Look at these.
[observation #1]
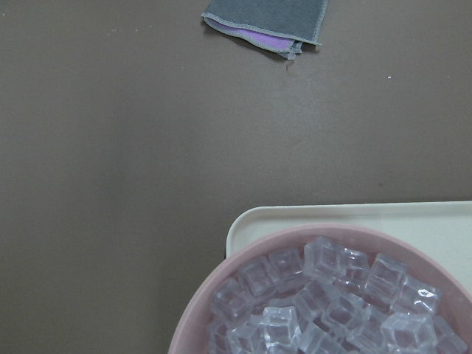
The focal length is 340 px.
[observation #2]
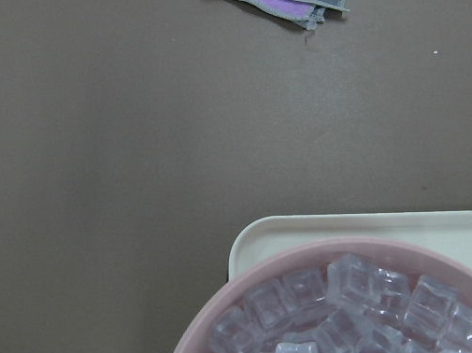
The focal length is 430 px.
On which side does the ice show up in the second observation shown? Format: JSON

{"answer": "right"}

